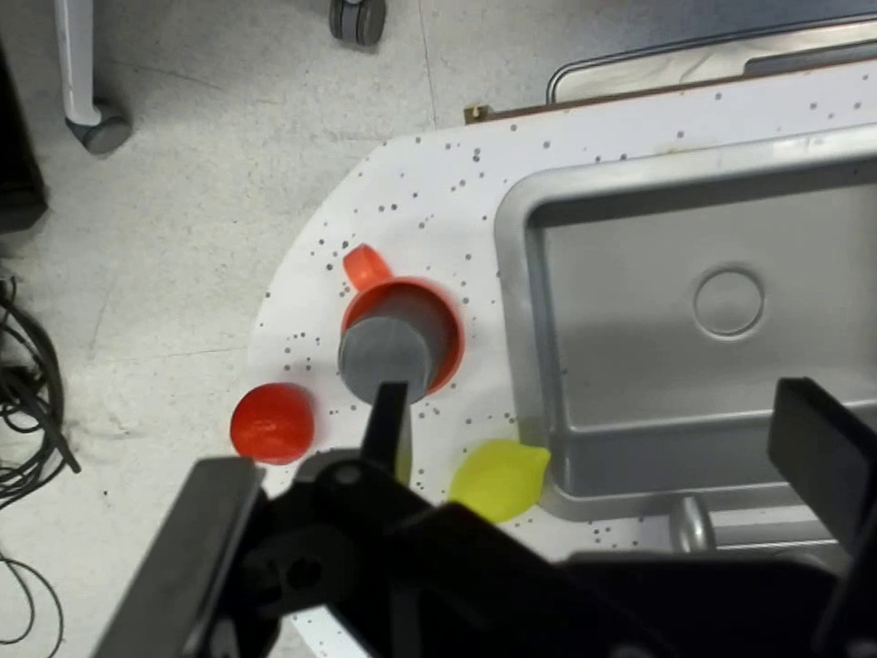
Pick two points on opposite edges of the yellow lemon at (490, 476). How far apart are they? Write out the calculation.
Real size: about 4.3 cm
Edges: (459, 466), (541, 493)
Size in pixels = sqrt((541 - 459)^2 + (493 - 466)^2) = 86 px
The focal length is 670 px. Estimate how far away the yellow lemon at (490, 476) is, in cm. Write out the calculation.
Distance from the camera = focal length * real size / size in pixels = 670 * 4.3 / 86 = 33.5 cm
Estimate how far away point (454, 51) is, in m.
0.812
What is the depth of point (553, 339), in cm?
39.6
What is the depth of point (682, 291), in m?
0.400
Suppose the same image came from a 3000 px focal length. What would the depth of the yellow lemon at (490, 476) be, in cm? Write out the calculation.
Distance from the camera = focal length * real size / size in pixels = 3000 * 4.3 / 86 = 150.0 cm
